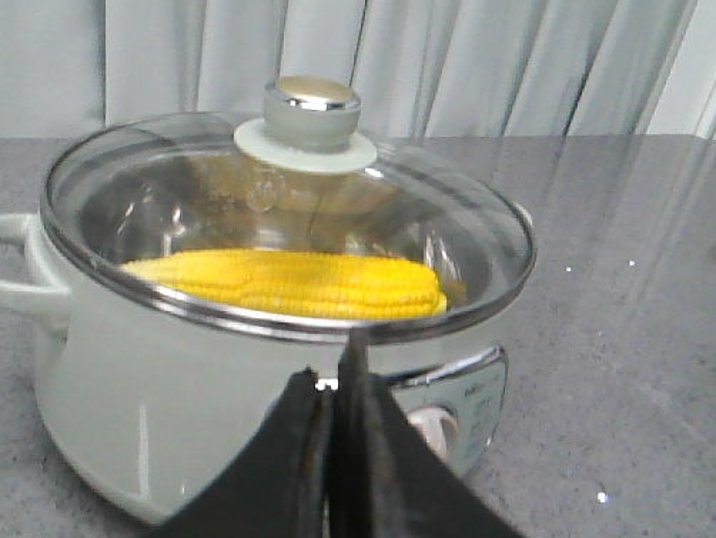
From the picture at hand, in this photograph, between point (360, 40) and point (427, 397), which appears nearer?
point (427, 397)

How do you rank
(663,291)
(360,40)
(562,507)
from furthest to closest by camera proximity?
1. (360,40)
2. (663,291)
3. (562,507)

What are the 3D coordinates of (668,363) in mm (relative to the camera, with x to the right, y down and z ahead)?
(235, 71, 539)

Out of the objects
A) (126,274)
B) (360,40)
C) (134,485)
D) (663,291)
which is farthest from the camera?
(360,40)

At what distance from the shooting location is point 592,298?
1.996 ft

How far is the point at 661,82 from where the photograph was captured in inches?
43.53

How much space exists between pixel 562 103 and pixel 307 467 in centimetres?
102.1

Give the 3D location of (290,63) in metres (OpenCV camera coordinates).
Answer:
(-0.077, -0.235, 0.797)

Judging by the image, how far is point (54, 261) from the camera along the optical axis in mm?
286

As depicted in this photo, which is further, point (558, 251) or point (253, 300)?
point (558, 251)

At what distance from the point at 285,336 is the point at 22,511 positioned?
173mm

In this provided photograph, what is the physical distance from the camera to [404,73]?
0.874 metres

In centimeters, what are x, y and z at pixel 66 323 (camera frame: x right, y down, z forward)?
(-11.8, 2.2, 28.2)

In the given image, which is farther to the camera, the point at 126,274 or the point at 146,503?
the point at 146,503

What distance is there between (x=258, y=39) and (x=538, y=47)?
0.392m

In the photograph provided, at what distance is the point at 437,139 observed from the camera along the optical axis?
3.062 feet

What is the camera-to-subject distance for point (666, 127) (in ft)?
3.793

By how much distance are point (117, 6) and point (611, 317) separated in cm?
53.7

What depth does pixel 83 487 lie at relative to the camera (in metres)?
0.344

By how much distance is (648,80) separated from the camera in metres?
1.090

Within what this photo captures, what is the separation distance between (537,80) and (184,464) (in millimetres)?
833

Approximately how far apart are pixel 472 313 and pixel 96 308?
0.493ft

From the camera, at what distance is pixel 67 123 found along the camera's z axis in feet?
2.353
